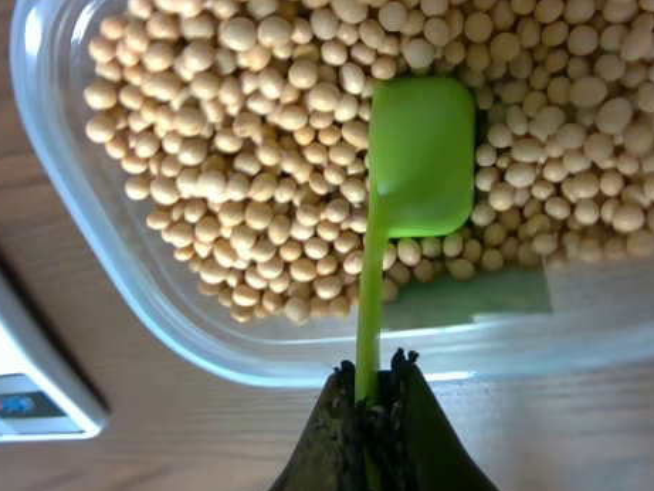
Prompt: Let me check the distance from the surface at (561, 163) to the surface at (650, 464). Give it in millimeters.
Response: 173

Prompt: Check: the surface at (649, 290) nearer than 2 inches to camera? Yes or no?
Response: no

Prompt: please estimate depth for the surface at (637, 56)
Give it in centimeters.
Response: 9.2

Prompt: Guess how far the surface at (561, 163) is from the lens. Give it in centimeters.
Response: 10.9

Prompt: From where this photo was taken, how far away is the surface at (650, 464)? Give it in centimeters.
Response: 19.7

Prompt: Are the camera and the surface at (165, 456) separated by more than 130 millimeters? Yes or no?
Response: yes

